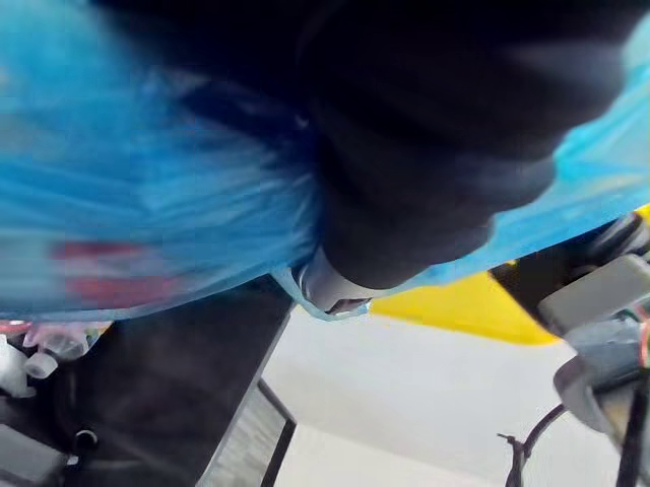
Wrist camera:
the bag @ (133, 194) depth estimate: 64 mm.
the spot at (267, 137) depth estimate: 69 mm.
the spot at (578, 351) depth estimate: 92 mm.
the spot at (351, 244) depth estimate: 85 mm.
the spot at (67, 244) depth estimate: 71 mm.
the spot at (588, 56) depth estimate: 39 mm.
